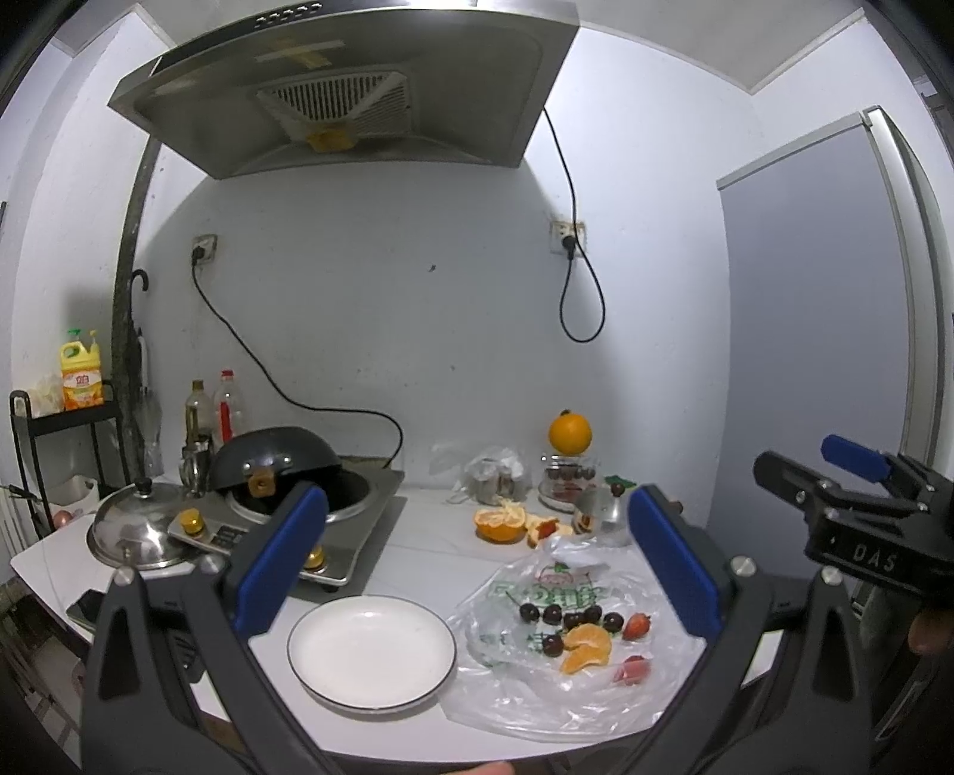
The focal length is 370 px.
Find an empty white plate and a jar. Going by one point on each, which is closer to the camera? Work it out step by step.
Empty white plate: pixel (370, 653), depth: about 31.6 cm
Jar: pixel (569, 485), depth: about 75.9 cm
Depths: 31.6 < 75.9
Closer to the camera: empty white plate
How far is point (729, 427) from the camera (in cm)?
69.4
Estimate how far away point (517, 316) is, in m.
0.864
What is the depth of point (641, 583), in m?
0.416
